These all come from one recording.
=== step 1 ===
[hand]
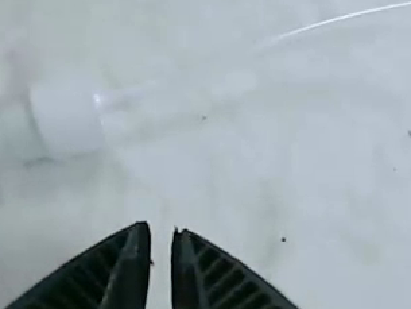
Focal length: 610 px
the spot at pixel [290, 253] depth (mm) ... 181
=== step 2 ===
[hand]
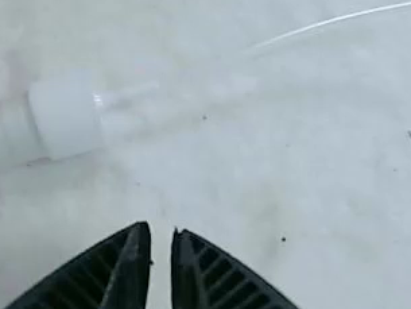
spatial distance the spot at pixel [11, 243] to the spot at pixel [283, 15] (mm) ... 118
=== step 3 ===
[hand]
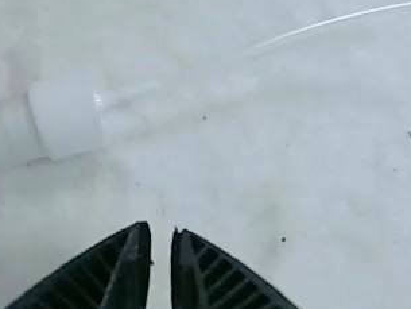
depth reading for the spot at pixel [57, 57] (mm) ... 200
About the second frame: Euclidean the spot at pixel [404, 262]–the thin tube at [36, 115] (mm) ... 117
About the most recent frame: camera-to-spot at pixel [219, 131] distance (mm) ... 194
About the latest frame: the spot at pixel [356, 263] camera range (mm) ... 181
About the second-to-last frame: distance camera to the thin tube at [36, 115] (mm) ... 172
